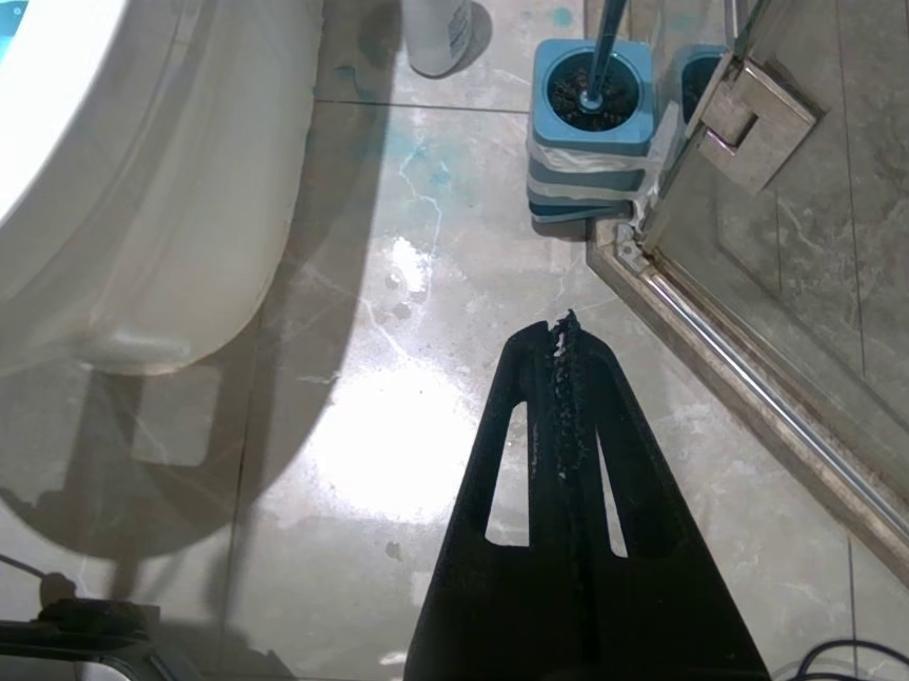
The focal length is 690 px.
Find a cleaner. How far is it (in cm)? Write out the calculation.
Position in the image: (440, 38)
Edges: (404, 38), (470, 38)
Size in the image = 470 - 404 = 66 px
Actual size ≈ 7.4 cm
Depth = focal length * actual size / size in the image = 690 * 7.4 / 66 = 77.4 cm
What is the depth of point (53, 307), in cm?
37.7
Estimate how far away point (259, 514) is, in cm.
66.1
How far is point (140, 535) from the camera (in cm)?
65.5
